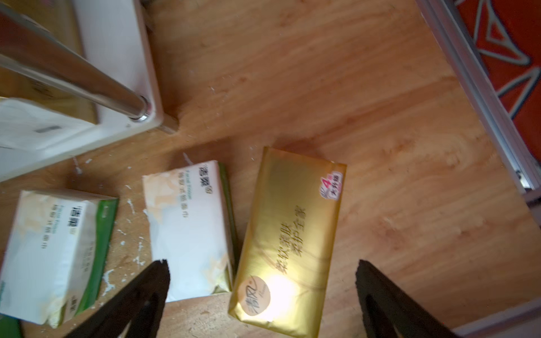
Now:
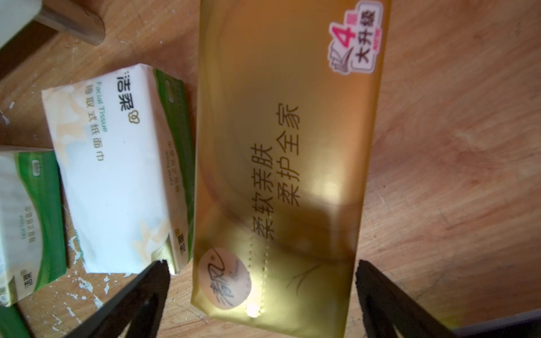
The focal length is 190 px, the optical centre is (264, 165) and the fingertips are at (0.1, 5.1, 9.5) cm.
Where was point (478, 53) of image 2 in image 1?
[391, 178]
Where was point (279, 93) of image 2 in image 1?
[297, 201]
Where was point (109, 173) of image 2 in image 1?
[190, 225]
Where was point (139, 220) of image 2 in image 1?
[209, 254]
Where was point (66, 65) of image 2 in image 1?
[144, 142]
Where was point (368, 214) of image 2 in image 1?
[338, 264]
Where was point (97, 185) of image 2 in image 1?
[178, 232]
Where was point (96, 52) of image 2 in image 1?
[169, 138]
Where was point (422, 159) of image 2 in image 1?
[368, 232]
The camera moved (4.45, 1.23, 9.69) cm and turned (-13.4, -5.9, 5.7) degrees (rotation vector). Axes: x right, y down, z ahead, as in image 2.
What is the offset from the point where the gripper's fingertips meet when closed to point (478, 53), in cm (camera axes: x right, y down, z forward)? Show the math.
Match in image 1: (391, 178)
Lens distortion: small, but non-square pixels can throw off triangulation
Depth ≈ 12.5 cm
Right of the camera ≈ 14.1 cm
Down from the camera ≈ -6.8 cm
From the fingertips = (right, down, depth) - fingertips = (14.1, -6.8, 12.5) - (0.1, 5.1, 9.5) = (14.0, -11.9, 3.0) cm
Would the fingertips close on that exact spot? no
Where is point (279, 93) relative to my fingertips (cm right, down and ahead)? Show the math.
Match in image 1: (297, 201)
Lens distortion: small, but non-square pixels can throw off triangulation
Depth ≈ 8.2 cm
Right of the camera ≈ 0.7 cm
Down from the camera ≈ -2.9 cm
From the fingertips = (right, down, depth) - fingertips = (0.7, -2.9, 8.2) - (0.1, 5.1, 9.5) = (0.6, -8.0, -1.3) cm
Would the fingertips close on that exact spot? no
